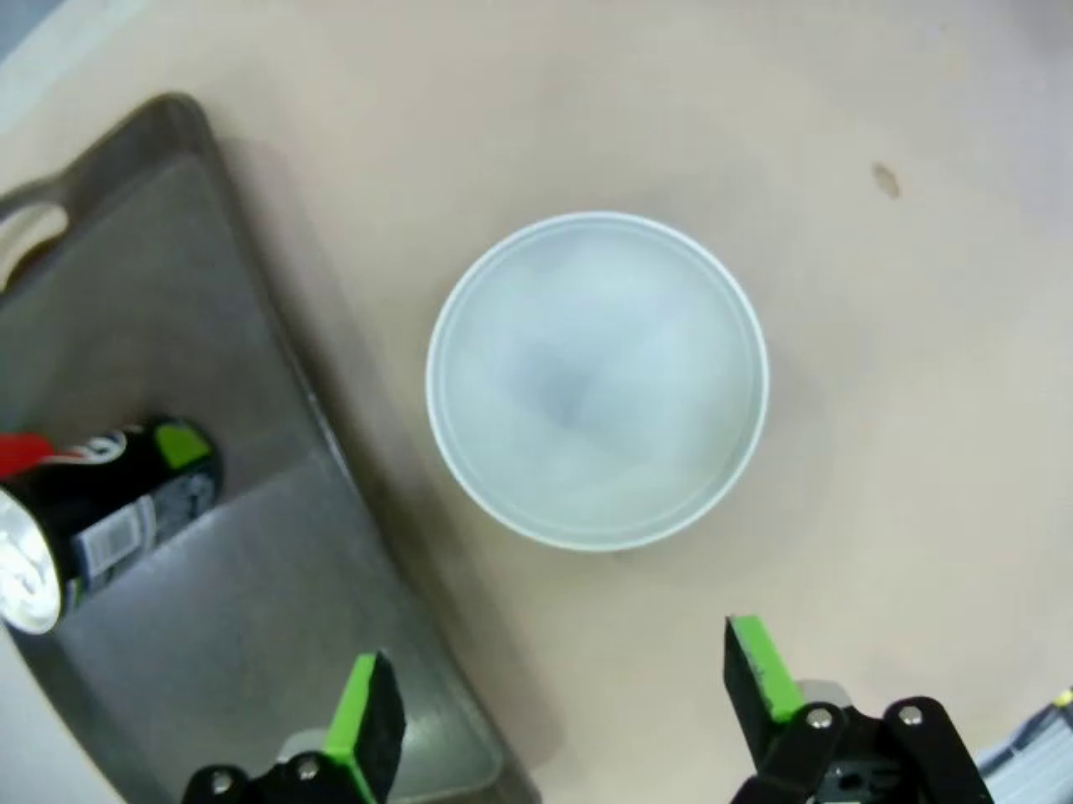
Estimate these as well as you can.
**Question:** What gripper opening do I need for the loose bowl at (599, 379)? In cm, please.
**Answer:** 11.1 centimetres

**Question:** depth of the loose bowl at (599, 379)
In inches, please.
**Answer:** 9.4 inches

